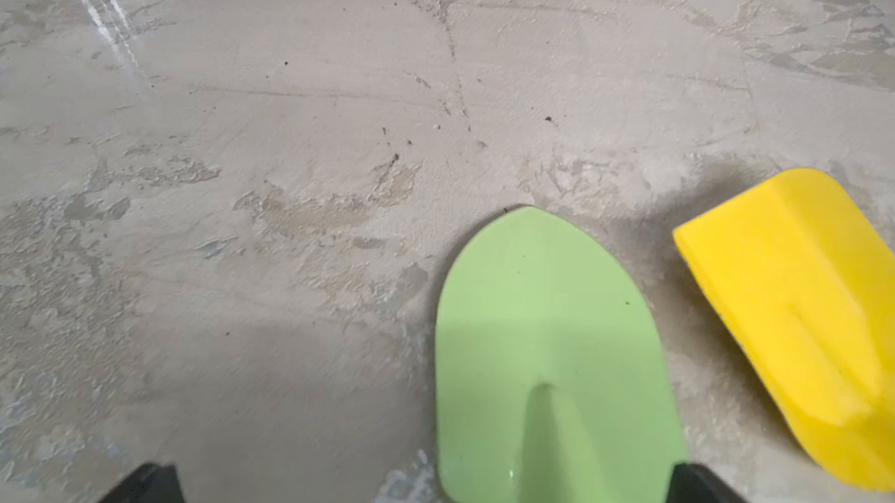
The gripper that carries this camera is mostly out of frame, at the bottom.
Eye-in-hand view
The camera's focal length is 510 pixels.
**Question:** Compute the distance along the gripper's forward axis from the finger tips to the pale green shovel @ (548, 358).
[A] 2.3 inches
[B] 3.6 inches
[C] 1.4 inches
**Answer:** A

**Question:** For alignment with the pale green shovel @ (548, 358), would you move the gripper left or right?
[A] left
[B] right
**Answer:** B

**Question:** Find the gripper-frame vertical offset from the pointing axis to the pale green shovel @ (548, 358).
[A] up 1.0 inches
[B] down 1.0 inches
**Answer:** B

